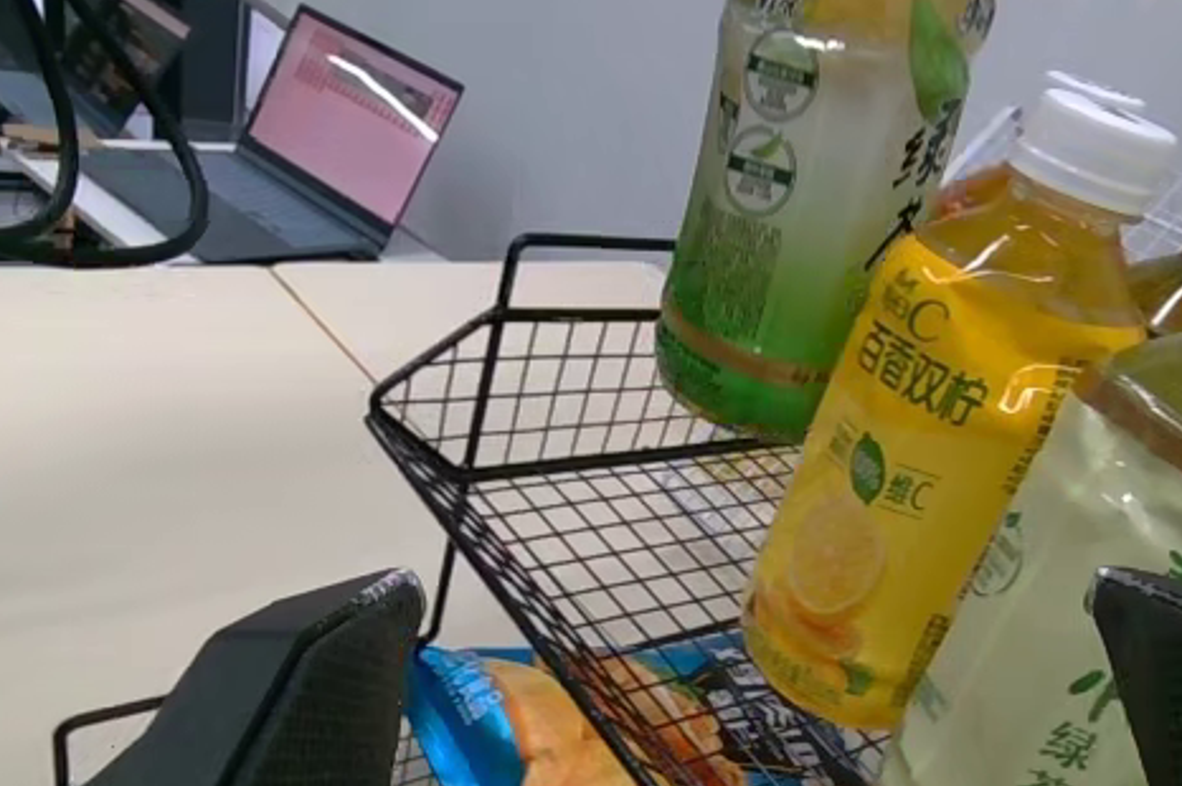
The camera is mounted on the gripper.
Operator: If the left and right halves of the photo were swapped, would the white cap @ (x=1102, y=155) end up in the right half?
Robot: no
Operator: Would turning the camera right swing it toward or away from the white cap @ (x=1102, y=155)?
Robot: toward
